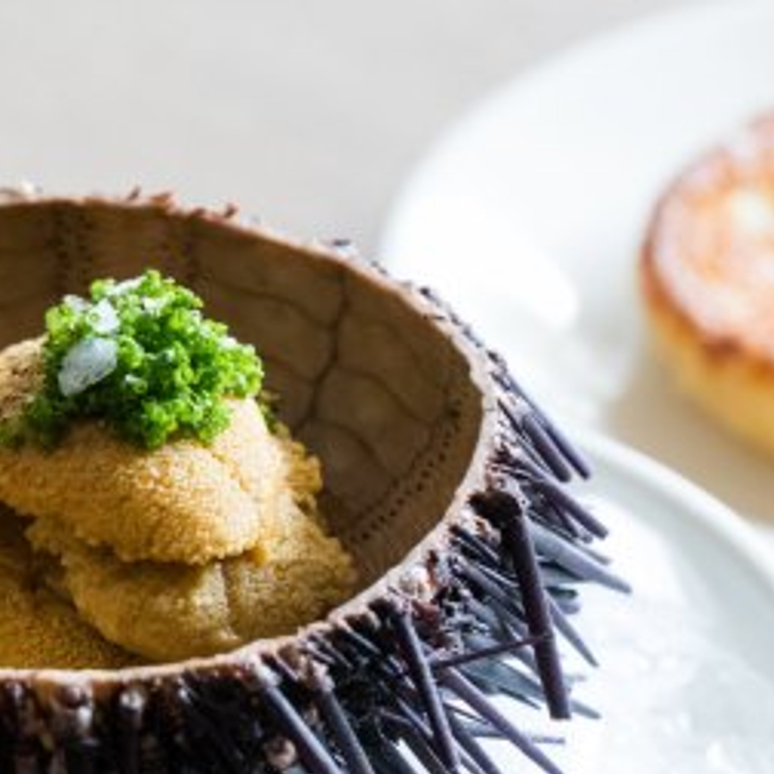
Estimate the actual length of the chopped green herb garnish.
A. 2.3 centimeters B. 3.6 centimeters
A. 2.3 centimeters
